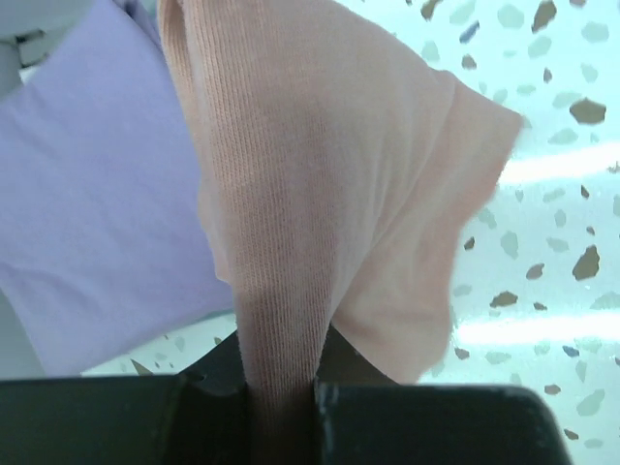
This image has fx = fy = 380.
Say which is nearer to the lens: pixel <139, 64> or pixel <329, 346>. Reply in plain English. Pixel <329, 346>, I think.
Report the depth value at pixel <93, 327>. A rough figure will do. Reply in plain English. Pixel <93, 327> sits about 0.30 m away.
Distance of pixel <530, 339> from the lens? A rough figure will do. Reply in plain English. Somewhere near 0.27 m.
